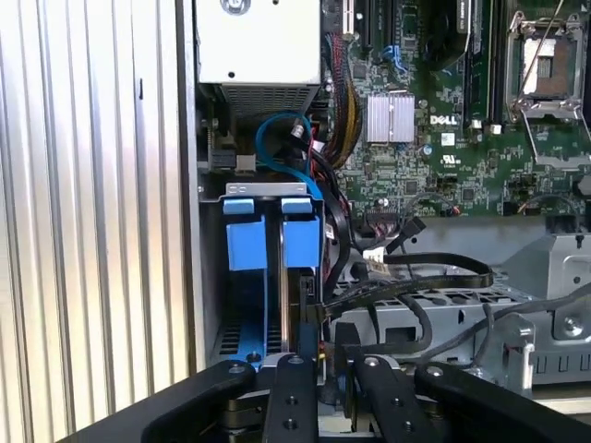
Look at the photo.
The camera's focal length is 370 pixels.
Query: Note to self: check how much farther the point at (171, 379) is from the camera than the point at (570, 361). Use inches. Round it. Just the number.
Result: 3
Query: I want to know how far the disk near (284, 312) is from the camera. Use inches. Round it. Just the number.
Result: 9
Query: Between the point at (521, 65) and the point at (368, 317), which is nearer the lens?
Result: point at (368, 317)
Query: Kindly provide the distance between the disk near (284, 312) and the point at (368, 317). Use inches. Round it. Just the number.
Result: 3
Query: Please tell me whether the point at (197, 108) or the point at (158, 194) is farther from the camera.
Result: point at (158, 194)
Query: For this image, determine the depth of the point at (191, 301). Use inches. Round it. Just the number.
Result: 8
